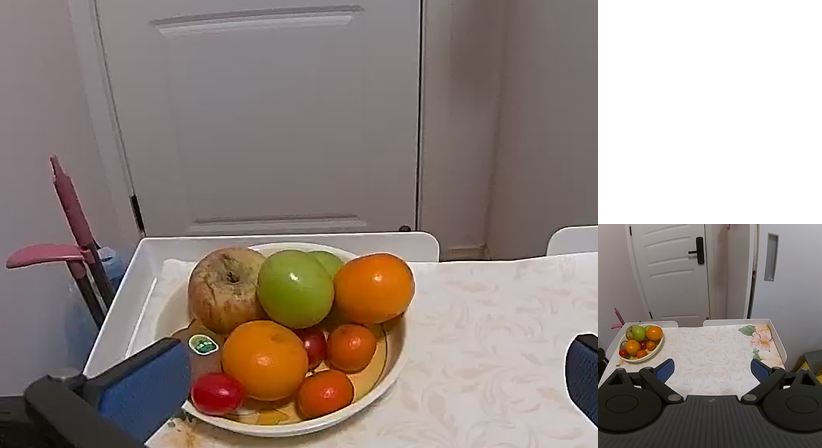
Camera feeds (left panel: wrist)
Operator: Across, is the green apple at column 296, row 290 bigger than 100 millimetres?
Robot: no
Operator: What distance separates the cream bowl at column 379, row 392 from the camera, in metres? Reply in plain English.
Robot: The cream bowl at column 379, row 392 sits 0.368 metres from the camera.
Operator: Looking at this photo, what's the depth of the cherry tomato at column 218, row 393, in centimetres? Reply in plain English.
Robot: Seen from the camera, the cherry tomato at column 218, row 393 lies at a depth of 34.1 centimetres.
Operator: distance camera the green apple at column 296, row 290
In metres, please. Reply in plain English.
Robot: Looking through the camera, the green apple at column 296, row 290 is about 0.389 metres away.
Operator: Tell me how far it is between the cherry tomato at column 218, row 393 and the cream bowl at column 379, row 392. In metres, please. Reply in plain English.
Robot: The direct distance between the cherry tomato at column 218, row 393 and the cream bowl at column 379, row 392 works out to 0.103 metres.
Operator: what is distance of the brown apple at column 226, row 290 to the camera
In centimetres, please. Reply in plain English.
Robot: Seen from the camera, the brown apple at column 226, row 290 lies at a depth of 40.9 centimetres.
